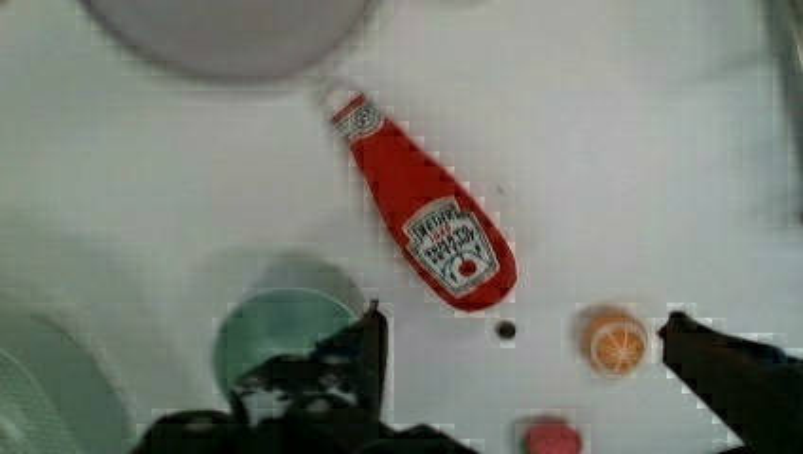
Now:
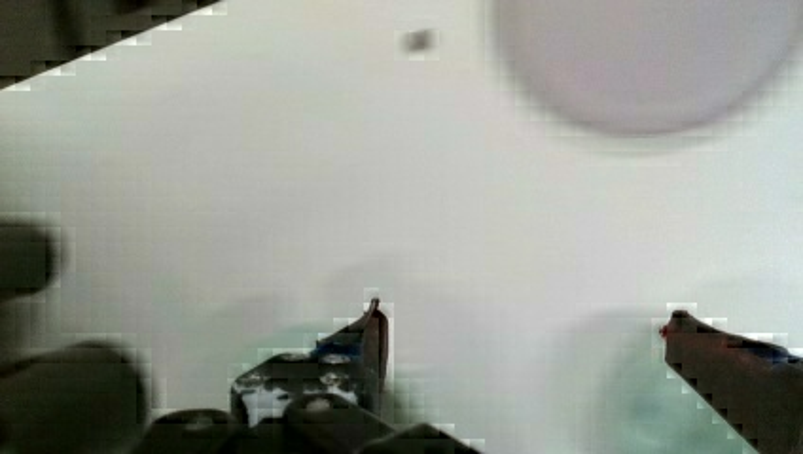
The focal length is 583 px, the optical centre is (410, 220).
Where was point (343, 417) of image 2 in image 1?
on the gripper
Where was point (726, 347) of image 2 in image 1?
on the gripper
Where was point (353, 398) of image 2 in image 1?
on the gripper
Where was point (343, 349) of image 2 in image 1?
on the gripper
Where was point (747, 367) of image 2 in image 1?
on the gripper
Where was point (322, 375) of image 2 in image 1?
on the gripper
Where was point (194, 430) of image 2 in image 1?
on the gripper
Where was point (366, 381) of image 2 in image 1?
on the gripper
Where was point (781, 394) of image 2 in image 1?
on the gripper
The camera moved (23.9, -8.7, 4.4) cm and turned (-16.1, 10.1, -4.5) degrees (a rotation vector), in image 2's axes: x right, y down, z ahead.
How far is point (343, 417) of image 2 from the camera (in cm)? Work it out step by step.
Same point in image 1: it moves with the camera, so can't triangulate
Estimated depth ≈ 9.9 cm
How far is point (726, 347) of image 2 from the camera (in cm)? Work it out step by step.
Same point in image 1: it moves with the camera, so can't triangulate
Estimated depth ≈ 14.1 cm
